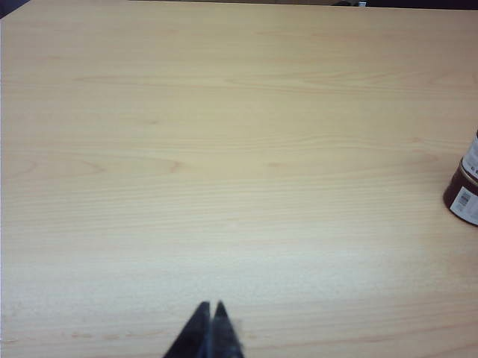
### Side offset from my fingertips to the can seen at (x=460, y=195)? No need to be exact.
18 centimeters to the right

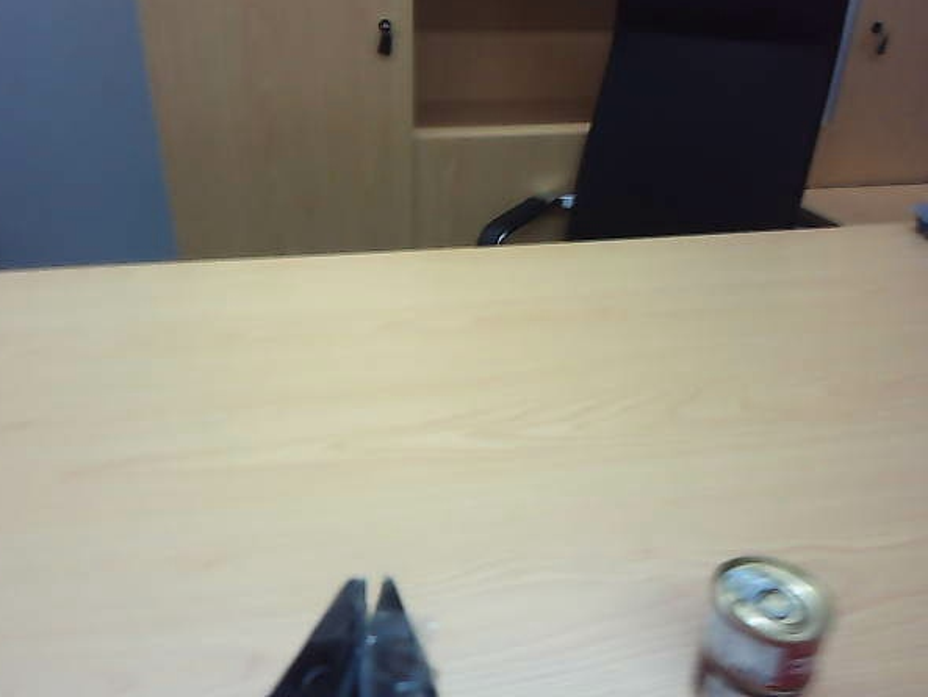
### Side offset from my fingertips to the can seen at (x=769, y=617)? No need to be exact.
17 centimeters to the right

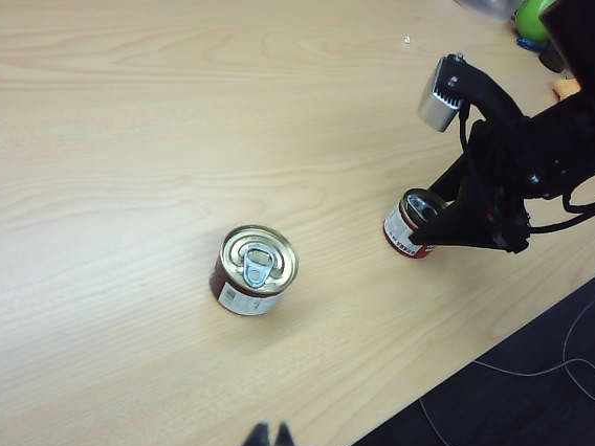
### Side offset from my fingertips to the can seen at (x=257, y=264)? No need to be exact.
3 centimeters to the left

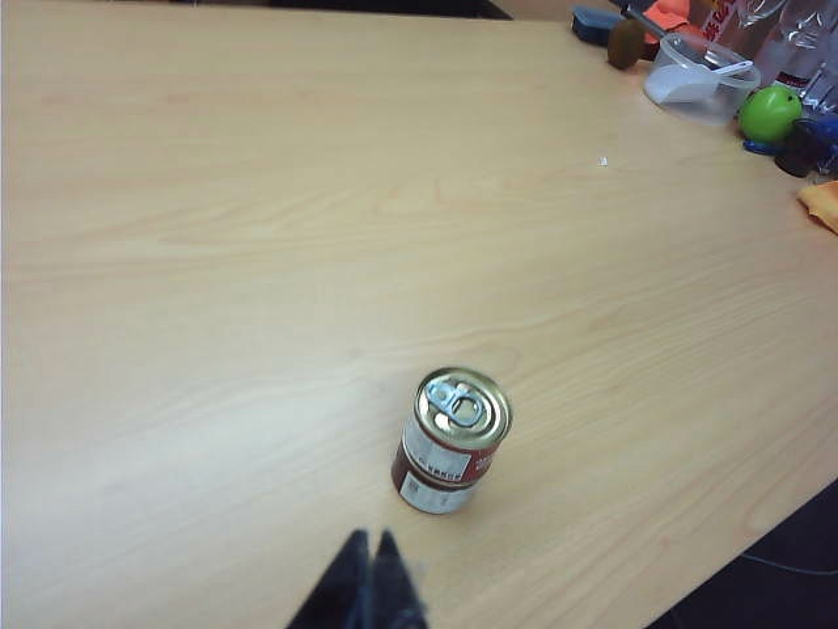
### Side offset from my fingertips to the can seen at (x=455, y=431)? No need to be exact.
2 centimeters to the right

